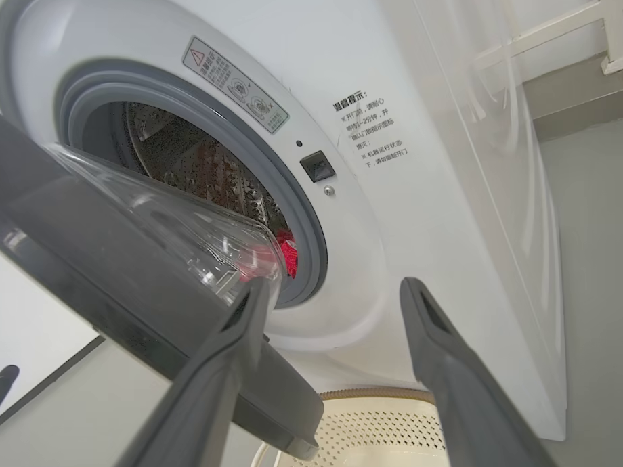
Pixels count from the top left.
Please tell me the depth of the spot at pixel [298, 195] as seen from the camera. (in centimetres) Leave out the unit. 30.2
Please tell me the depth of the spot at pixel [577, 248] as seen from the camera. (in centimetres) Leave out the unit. 61.1
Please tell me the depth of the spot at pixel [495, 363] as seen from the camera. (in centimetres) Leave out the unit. 31.5
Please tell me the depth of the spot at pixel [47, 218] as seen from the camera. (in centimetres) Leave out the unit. 13.6
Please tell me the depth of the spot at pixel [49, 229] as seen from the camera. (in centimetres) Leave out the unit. 13.4
